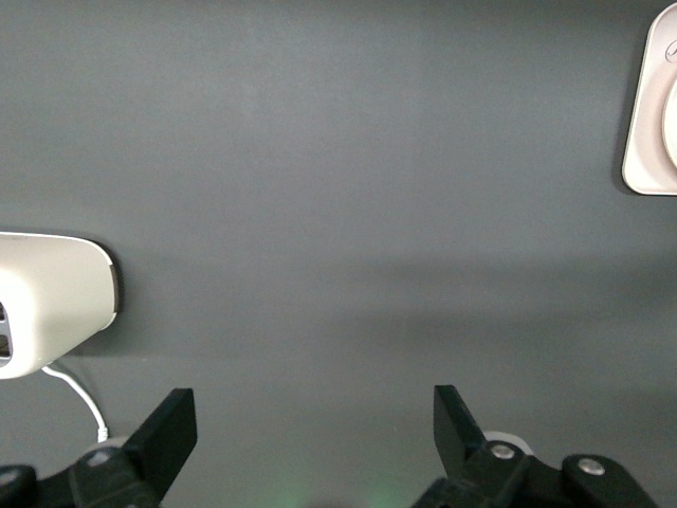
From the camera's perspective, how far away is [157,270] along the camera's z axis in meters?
0.574

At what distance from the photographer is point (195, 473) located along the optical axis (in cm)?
65.3

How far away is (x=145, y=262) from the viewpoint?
572mm

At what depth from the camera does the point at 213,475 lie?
65.3 cm

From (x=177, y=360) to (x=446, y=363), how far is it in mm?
398

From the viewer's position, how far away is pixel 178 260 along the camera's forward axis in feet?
1.871

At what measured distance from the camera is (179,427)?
137 mm

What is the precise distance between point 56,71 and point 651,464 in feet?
3.304

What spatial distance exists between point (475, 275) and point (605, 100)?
0.890ft

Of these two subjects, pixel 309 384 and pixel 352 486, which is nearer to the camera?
pixel 309 384

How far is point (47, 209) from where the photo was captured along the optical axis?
21.94 inches

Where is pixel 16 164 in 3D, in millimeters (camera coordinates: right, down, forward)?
(-435, -126, 544)

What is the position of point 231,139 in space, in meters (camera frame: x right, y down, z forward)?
(-0.143, -0.155, 0.530)

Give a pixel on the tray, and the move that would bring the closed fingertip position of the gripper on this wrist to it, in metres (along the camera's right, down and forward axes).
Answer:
[646, 159], offset (0.399, -0.189, 0.354)

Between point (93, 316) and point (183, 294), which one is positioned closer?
point (93, 316)

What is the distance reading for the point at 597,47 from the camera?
19.46 inches

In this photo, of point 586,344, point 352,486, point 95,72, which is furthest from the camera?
point 352,486

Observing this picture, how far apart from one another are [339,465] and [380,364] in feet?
0.608
